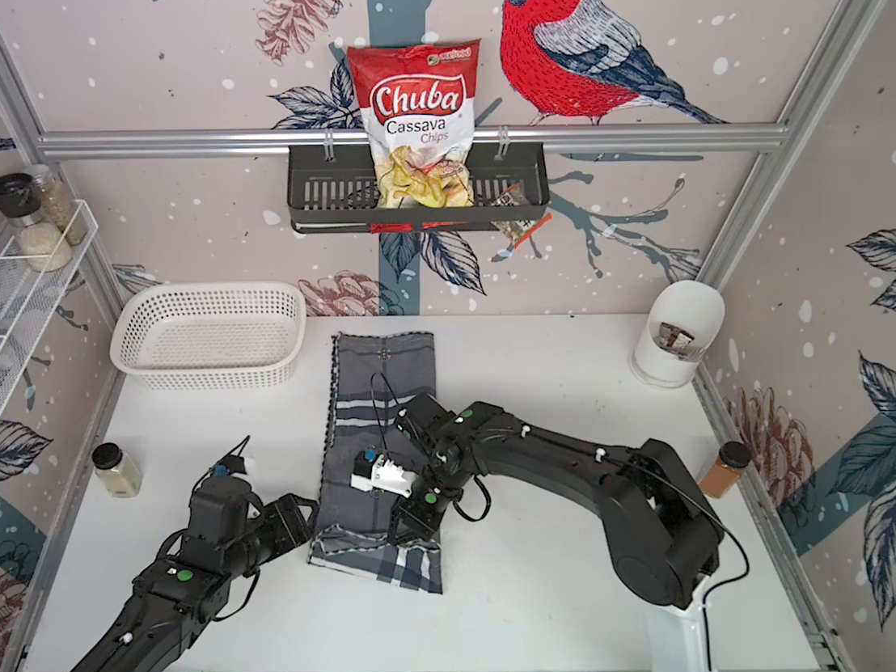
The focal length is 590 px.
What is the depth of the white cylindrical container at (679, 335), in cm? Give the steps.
Opposite edges: (657, 387), (701, 283)
True size ≈ 20.1 cm
Size in the image = √((701 − 657)² + (387 − 283)²) = 113 px
Distance = focal length × true size ÷ size in the image = 590 × 20.1 ÷ 113 = 104.9 cm
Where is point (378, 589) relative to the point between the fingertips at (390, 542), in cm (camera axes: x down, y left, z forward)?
7.2, 1.8, 0.3
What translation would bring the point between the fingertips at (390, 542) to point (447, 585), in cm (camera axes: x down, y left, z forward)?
6.9, -8.6, 1.2
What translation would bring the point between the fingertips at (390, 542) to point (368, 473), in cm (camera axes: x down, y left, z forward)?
-11.1, 3.3, -5.2
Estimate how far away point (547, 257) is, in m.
1.184
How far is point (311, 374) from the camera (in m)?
1.155
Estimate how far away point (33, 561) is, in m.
0.959
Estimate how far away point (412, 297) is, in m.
1.246
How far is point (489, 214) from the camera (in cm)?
92.3
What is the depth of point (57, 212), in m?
0.869
